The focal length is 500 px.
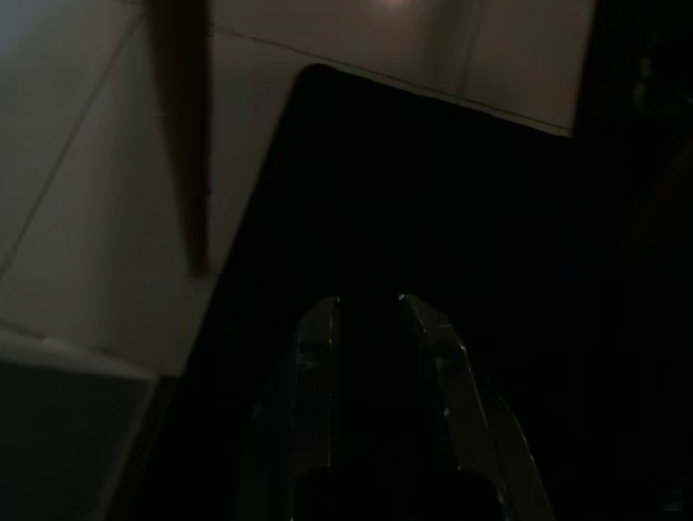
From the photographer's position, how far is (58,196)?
2.595 feet

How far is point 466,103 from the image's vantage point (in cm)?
89.3

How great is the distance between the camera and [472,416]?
70 mm

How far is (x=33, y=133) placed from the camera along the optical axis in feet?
2.697

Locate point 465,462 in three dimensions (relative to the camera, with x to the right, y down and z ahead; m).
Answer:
(0.015, 0.026, 0.065)

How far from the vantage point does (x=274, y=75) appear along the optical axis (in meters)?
0.881

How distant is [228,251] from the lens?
76.9cm

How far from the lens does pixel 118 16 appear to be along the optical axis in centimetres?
90.5

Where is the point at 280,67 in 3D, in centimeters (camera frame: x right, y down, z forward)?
(-11.8, -34.7, 88.8)

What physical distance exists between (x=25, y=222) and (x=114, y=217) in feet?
0.460

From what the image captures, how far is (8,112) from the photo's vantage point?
83.1 centimetres

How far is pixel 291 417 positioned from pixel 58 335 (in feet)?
2.549

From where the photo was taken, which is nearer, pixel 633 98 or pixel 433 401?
pixel 433 401

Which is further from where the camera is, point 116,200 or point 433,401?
point 116,200

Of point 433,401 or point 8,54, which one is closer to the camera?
point 433,401

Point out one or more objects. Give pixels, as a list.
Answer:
- black mat (432, 180)

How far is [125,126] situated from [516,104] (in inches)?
27.03

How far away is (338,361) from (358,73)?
0.893 meters
